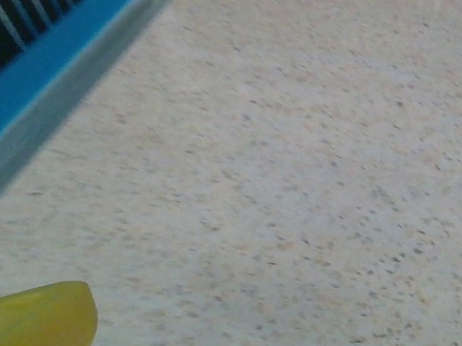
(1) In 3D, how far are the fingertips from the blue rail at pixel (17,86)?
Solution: 36.2 cm
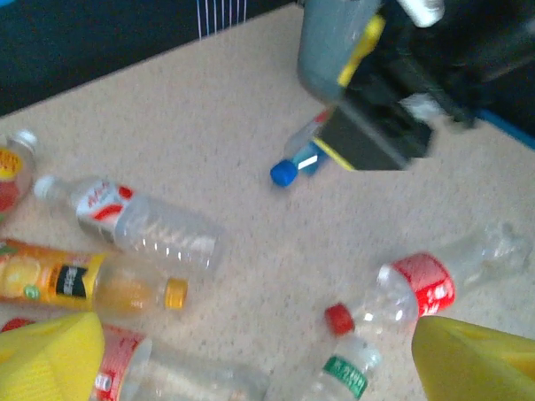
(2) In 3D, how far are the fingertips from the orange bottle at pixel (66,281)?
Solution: 28.8 cm
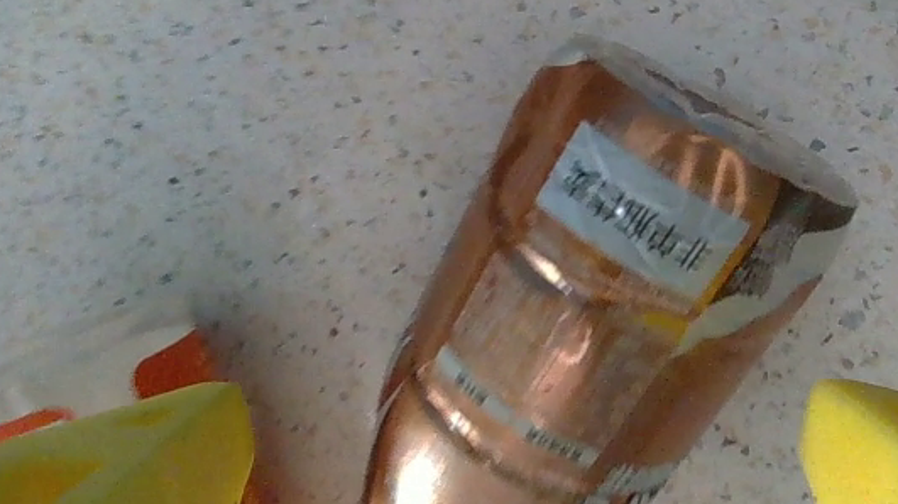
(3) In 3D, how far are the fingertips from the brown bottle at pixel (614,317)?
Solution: 1.9 cm
